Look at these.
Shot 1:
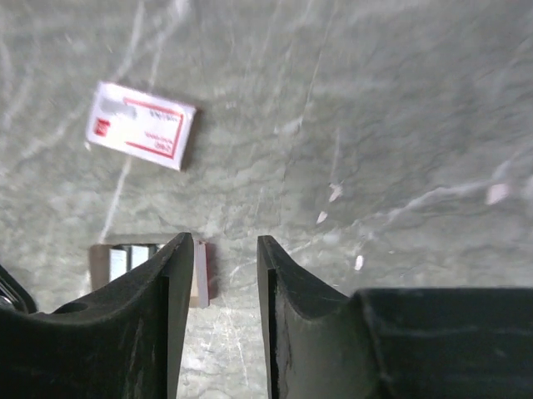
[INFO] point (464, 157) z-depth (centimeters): 18.9
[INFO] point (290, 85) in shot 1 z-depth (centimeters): 20.5
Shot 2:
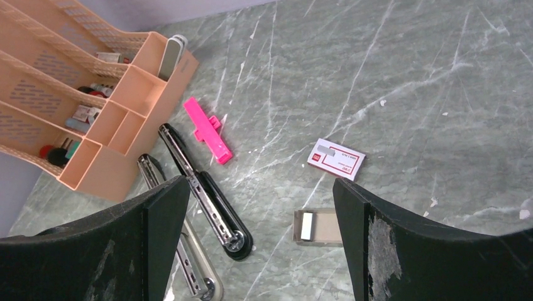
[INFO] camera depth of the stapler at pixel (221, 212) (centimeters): 39.3
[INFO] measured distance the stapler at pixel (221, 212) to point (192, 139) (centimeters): 16.6
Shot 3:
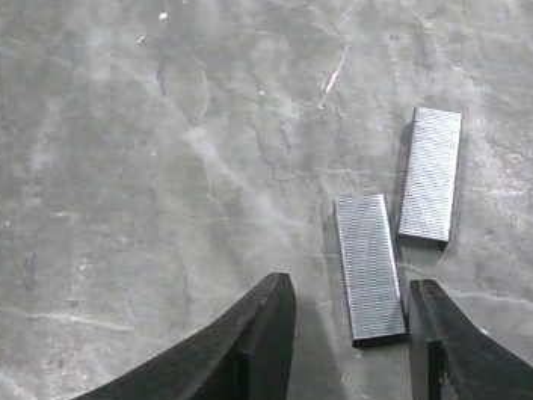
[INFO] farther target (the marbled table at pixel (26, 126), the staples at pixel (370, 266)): marbled table
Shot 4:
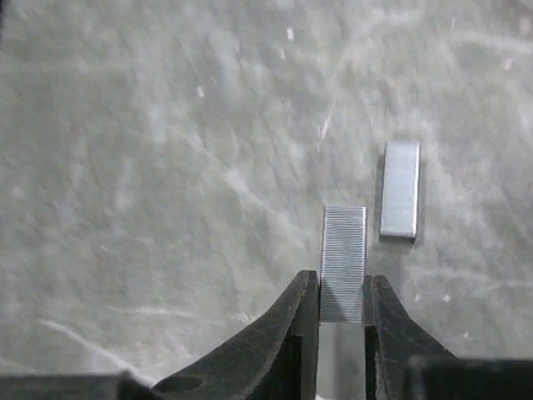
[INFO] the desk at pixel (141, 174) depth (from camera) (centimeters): 20.4
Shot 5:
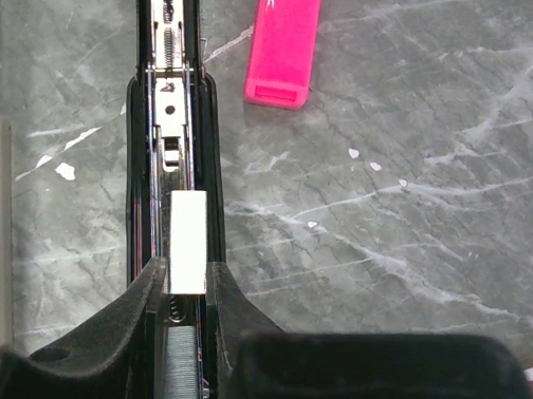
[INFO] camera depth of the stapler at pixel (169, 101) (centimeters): 16.6
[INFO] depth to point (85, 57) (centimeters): 19.2
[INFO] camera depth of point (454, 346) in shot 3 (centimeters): 9.6
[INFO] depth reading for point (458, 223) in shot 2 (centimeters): 28.7
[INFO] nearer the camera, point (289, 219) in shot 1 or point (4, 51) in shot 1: point (289, 219) in shot 1
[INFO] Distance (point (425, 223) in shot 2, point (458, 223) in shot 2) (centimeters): 26.3
